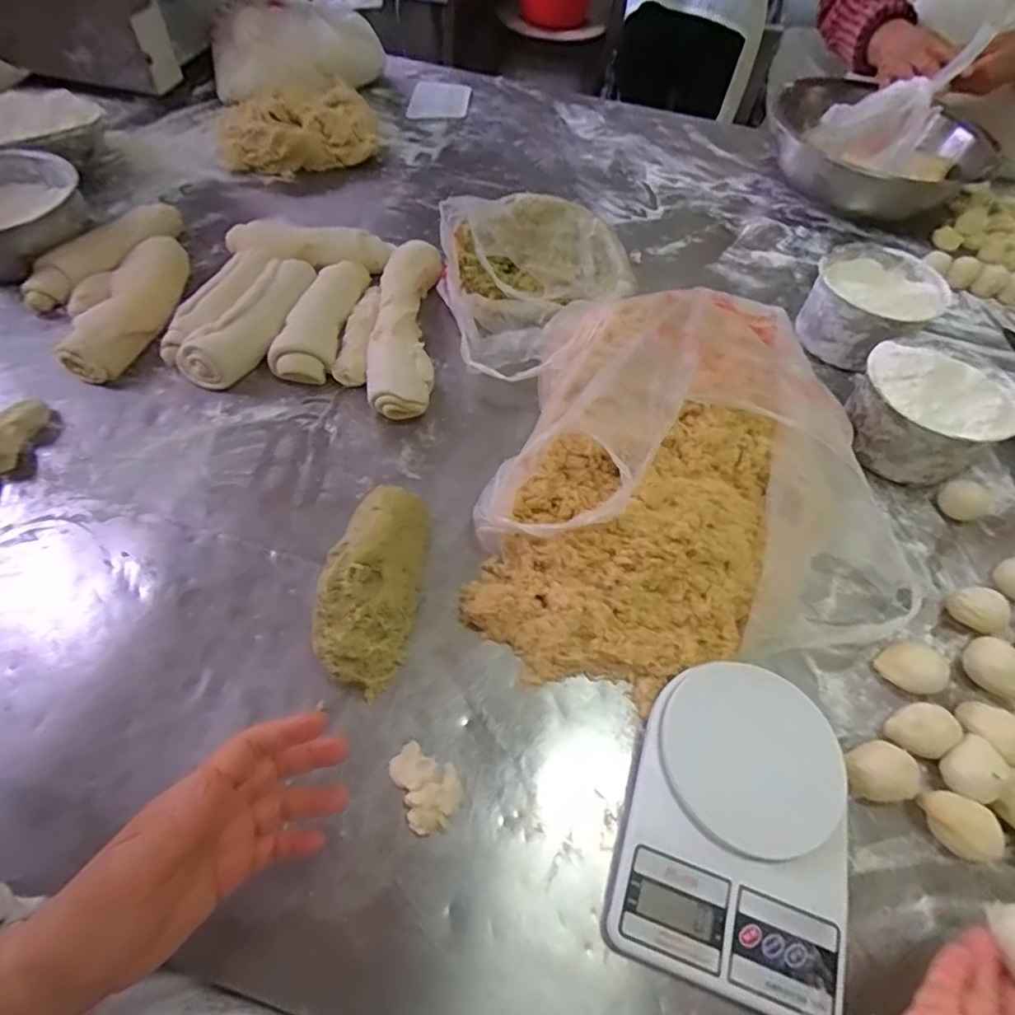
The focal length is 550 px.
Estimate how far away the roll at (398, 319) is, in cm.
68.5
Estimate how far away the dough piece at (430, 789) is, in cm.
41.9
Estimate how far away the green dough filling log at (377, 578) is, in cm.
47.6
